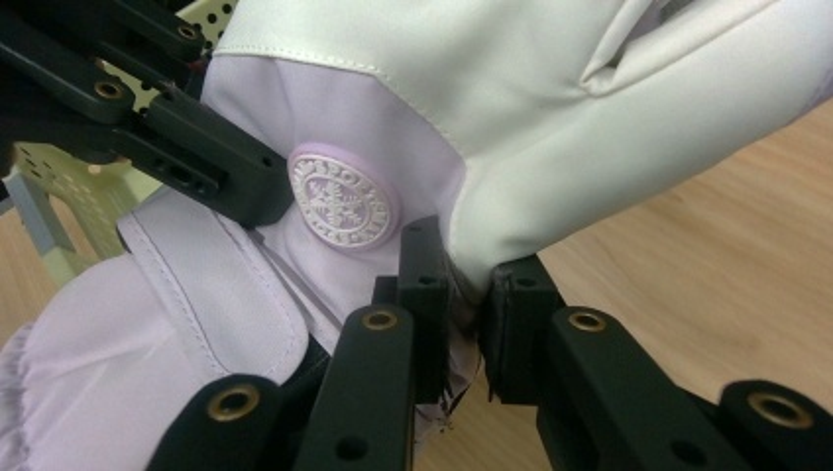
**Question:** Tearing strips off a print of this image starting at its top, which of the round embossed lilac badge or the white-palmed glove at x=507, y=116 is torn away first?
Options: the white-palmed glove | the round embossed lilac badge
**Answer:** the white-palmed glove

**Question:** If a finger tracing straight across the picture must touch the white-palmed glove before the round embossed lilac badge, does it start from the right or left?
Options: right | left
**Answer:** right

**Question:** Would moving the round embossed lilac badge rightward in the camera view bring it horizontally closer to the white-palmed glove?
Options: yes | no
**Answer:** yes

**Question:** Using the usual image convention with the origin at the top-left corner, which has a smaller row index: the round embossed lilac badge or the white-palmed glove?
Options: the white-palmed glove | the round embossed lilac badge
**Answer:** the white-palmed glove

